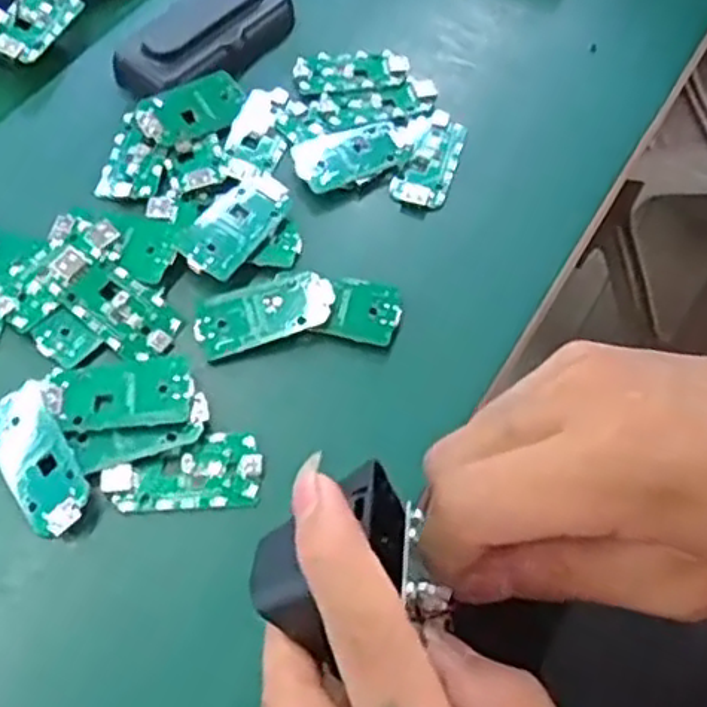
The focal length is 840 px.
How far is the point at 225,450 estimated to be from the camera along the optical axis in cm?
36.9

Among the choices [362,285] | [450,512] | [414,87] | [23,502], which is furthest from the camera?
[414,87]

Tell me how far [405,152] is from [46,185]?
0.614 feet

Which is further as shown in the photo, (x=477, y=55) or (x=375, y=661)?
(x=477, y=55)

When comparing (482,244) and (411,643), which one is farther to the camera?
(482,244)

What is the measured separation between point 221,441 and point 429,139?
0.199 metres

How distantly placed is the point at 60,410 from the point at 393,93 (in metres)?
0.247

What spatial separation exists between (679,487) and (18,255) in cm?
32.0

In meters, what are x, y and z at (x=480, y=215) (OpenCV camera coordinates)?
(0.067, -0.074, 0.441)

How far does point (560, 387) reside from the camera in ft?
0.752

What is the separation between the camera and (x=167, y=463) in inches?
14.42

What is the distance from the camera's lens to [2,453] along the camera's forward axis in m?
0.359

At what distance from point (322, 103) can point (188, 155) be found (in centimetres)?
8.1

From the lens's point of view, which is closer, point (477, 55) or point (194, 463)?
point (194, 463)

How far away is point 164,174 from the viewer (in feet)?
1.404

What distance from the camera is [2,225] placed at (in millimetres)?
414

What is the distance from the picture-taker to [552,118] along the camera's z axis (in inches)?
19.00

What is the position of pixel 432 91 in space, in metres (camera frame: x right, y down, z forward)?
(0.045, -0.149, 0.466)

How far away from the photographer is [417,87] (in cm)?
46.9

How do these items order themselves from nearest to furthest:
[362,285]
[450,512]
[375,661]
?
[375,661], [450,512], [362,285]

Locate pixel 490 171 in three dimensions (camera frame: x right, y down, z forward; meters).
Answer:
(0.076, -0.101, 0.459)

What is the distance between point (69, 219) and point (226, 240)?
80 mm

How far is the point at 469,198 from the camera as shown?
44.4 cm
